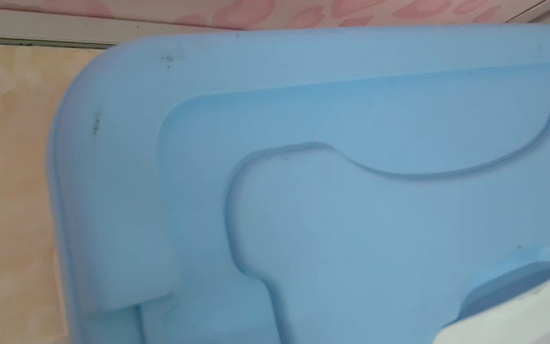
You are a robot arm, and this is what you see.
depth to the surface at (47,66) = 29.0cm
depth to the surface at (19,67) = 27.8cm
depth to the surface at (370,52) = 18.6cm
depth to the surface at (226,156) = 14.2cm
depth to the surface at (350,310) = 15.5cm
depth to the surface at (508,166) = 21.7cm
